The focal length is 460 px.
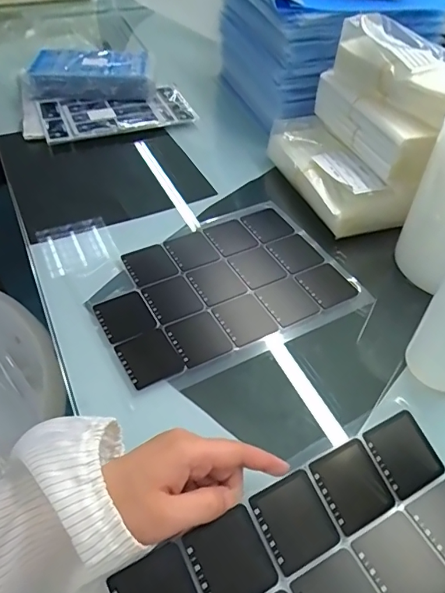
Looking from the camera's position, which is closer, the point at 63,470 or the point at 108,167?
the point at 63,470

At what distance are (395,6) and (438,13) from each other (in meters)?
0.064

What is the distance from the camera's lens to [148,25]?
3.692 feet

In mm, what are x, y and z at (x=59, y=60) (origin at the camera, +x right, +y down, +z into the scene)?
(-270, -391, 769)

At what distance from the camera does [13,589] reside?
28.3cm

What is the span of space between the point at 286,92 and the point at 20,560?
0.609m

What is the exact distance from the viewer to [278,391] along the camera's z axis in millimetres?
423

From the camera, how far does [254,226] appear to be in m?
0.570

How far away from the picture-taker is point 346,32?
0.541m

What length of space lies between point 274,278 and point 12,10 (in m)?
0.959

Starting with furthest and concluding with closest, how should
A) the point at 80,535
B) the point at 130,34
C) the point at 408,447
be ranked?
the point at 130,34
the point at 408,447
the point at 80,535

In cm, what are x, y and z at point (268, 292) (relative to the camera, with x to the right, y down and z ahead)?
(4.9, -0.5, 49.4)

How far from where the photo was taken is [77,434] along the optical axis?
0.314m

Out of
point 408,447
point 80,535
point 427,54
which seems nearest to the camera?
point 80,535

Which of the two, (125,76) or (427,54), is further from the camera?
(125,76)

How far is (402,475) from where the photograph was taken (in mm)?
361

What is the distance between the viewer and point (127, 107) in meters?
0.736

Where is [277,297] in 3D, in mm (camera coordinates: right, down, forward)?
(58, 2, 489)

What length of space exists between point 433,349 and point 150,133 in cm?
52.4

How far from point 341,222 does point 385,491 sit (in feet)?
0.987

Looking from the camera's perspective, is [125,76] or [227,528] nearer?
[227,528]

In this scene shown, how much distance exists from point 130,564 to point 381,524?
0.181m

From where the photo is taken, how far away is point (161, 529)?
0.286 metres
